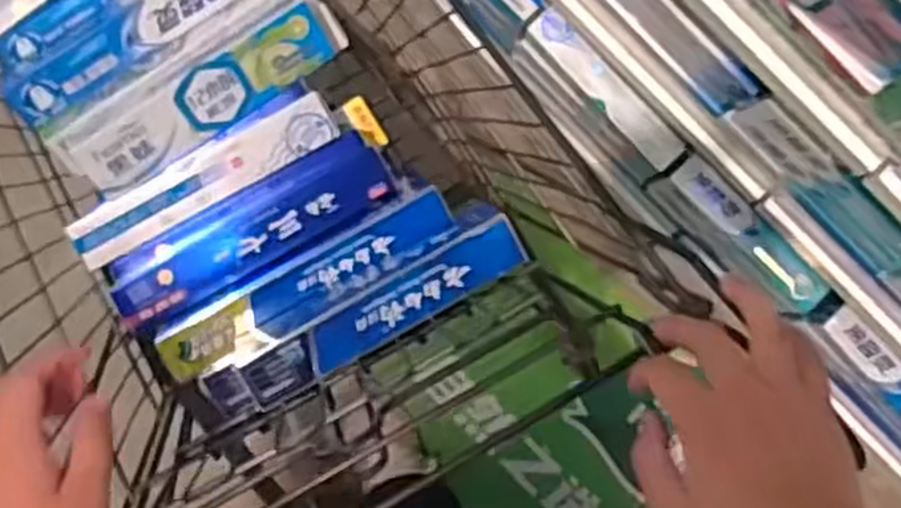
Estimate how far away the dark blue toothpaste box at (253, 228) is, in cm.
76.1
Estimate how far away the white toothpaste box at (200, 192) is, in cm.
75.7
